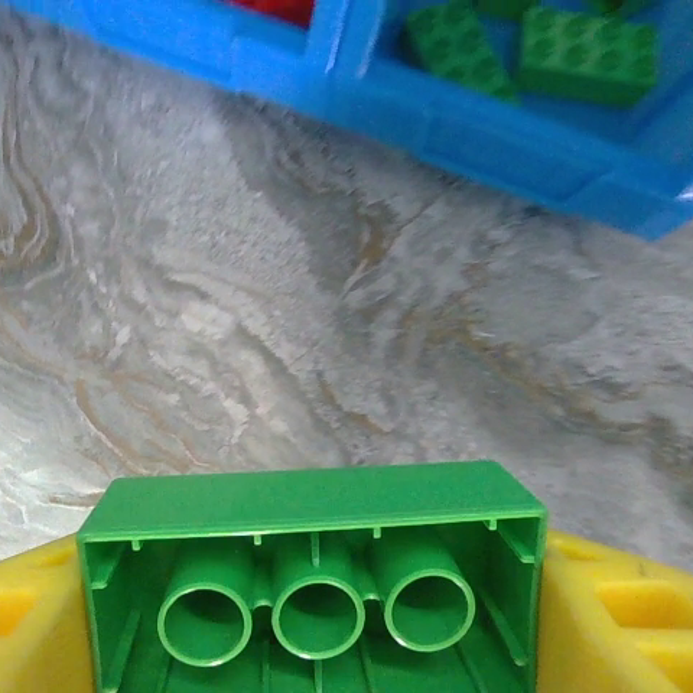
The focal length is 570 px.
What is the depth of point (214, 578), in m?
0.08
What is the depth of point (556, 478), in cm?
24.4
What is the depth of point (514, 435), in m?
0.25
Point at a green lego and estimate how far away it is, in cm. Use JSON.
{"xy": [579, 57], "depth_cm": 26.2}
